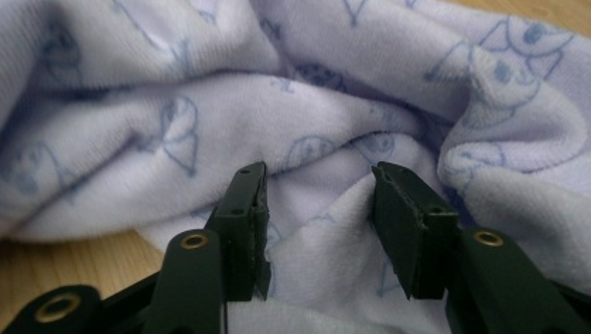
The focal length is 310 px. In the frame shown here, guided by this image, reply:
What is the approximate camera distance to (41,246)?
11.6 cm

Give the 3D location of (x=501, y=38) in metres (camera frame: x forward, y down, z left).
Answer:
(0.109, -0.046, -0.074)

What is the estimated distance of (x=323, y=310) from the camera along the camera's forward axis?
90mm

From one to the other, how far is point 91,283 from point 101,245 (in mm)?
15

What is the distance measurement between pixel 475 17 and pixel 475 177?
6.3 cm

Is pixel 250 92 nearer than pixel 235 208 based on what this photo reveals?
No

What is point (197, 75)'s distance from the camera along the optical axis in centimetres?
9.9

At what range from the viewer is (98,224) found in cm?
11.4

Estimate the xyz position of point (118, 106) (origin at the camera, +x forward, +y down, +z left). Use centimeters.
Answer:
(11.2, -2.2, 6.5)

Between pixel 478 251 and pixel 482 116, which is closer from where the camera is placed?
pixel 478 251

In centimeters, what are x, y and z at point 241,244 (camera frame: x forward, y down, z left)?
(7.3, 1.8, 1.3)

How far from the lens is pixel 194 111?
0.367ft

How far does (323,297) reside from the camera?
90 millimetres

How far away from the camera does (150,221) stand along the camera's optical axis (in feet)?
0.36

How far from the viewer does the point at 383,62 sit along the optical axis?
108 millimetres

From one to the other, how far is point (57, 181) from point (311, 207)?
0.296 ft

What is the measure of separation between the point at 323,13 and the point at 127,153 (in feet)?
0.29

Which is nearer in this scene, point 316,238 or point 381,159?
point 316,238

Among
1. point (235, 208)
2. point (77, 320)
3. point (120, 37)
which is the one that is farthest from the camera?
point (120, 37)

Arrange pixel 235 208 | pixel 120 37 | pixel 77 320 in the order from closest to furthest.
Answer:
pixel 77 320 < pixel 235 208 < pixel 120 37

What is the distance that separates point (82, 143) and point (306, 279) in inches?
3.57

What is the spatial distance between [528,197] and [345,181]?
52mm

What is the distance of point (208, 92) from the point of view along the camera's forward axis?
108mm
